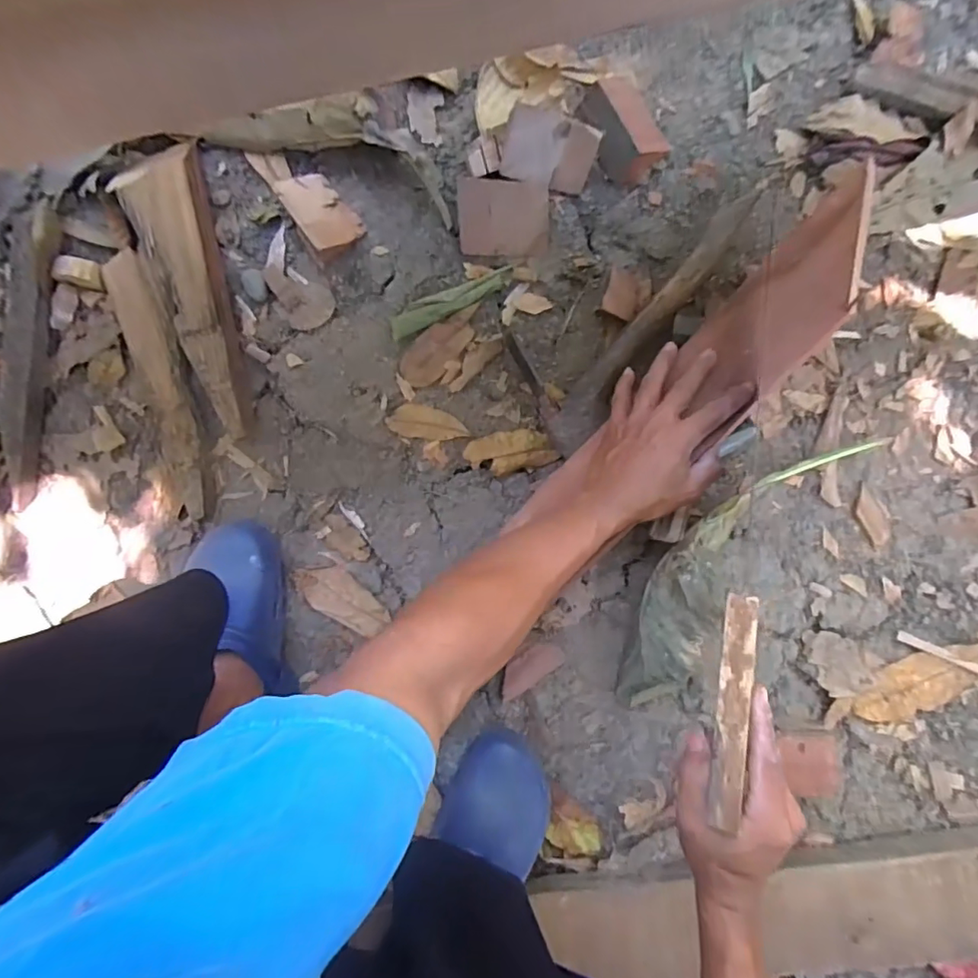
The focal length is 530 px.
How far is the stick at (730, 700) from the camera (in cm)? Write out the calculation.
Edge pixels: (742, 595), (724, 833)
Physical size ≈ 16.4 cm
Apparent size = √((742 − 724)² + (833 − 595)²) = 239 px
Distance from the camera = focal length × physical size / apparent size = 530 × 16.4 / 239 = 36.4 cm
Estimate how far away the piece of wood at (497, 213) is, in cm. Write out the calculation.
Edge pixels: (457, 217), (549, 217)
Physical size ≈ 10.1 cm
Apparent size = 549 − 457 = 92 px
Distance from the camera = focal length × physical size / apparent size = 530 × 10.1 / 92 = 58.2 cm
